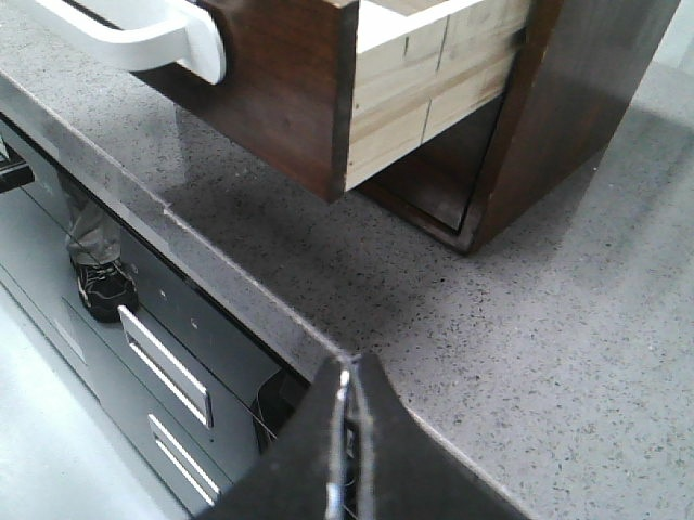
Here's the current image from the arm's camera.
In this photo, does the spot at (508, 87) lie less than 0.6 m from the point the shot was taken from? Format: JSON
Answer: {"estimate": true}
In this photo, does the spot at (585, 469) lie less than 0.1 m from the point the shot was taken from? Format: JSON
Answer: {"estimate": false}
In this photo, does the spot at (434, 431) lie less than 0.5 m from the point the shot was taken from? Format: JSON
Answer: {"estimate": true}
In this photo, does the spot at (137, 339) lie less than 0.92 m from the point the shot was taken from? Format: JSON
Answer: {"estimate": true}
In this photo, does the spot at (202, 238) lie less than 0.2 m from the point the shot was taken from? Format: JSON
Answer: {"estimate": false}
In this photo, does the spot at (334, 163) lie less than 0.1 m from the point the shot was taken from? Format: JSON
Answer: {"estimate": false}
